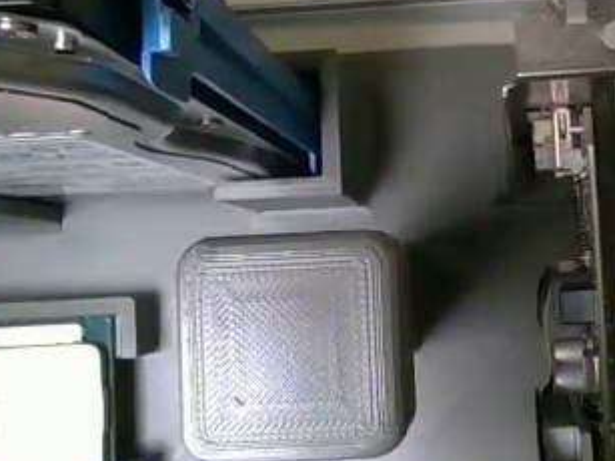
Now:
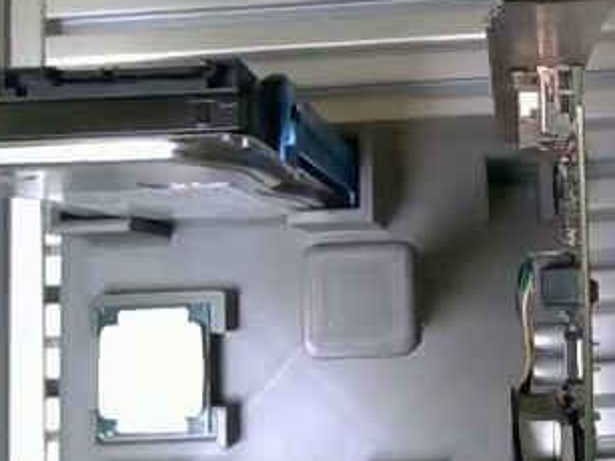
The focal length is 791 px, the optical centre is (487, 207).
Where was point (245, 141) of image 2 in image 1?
[57, 36]
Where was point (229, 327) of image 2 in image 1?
[144, 348]
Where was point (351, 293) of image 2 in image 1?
[269, 337]
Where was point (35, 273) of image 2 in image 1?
out of view
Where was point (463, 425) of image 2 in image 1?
out of view
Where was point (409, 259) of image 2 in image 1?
[383, 268]
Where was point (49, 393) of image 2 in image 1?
out of view
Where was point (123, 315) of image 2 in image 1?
out of view
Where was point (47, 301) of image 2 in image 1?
out of view
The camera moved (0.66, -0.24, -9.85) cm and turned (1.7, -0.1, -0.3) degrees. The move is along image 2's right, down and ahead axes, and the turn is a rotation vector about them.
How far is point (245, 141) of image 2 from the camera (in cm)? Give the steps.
In image 1: (57, 36)
Lens distortion: small
With the camera's turn undone = (57, 36) rotated by (-1.7, 0.1, 0.3) degrees = (62, 58)
Parallax in x = 62 - 245 = -183 px
Pixels from centre = 62 - 487 = -425 px
Depth = (focal length * move right - pixels from centre * move ahead) / parallax = (791 * 0.66 - (-425) * (-9.85)) / (-183) = (522.06 - 4186.25) / (-183) = -3664.19 / (-183) = 20.0 cm
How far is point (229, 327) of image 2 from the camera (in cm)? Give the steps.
In image 1: (144, 348)
Lens distortion: small
With the camera's turn undone = (144, 348) rotated by (-1.7, 0.1, 0.3) degrees = (143, 370)
Parallax in x = 143 - 229 = -86 px
Pixels from centre = 143 - 487 = -344 px
Depth = (focal length * move right - pixels from centre * move ahead) / parallax = (791 * 0.66 - (-344) * (-9.85)) / (-86) = (522.06 - 3388.4) / (-86) = -2866.34 / (-86) = 33.3 cm
